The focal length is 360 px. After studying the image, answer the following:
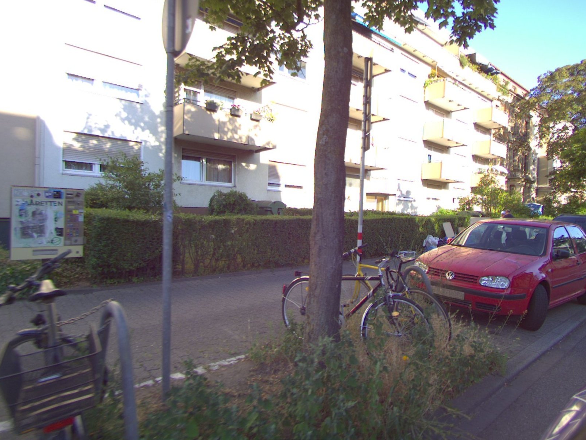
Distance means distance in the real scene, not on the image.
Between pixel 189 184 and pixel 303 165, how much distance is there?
20.8 ft

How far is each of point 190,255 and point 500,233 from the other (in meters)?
5.75

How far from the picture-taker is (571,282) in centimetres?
550

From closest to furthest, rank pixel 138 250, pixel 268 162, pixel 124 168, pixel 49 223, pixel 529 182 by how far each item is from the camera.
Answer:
pixel 49 223
pixel 138 250
pixel 124 168
pixel 268 162
pixel 529 182

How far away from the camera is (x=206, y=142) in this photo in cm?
1484

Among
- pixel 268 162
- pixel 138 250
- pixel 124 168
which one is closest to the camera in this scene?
pixel 138 250

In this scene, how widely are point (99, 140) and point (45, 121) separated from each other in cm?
160

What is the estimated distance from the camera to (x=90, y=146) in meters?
12.2

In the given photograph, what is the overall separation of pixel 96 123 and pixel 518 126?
132ft

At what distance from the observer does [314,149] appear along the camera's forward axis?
1889cm

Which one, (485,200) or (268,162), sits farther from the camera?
(485,200)

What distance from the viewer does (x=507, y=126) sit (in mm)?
36019

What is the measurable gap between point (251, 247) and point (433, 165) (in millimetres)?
21243

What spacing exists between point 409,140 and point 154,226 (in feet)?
72.5

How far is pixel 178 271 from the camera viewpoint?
23.0 ft

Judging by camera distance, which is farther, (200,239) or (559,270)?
(200,239)

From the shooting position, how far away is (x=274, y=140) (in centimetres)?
1715

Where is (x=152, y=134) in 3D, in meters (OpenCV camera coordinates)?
(-5.23, -3.07, 13.46)

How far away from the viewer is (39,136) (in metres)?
11.1

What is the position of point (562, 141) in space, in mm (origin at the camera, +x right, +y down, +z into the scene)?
(24457, -6835, 32992)

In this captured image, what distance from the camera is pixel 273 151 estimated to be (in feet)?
56.2

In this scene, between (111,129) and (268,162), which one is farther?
(268,162)

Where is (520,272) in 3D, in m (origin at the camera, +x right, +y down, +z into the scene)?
(2.92, 0.65, 4.67)
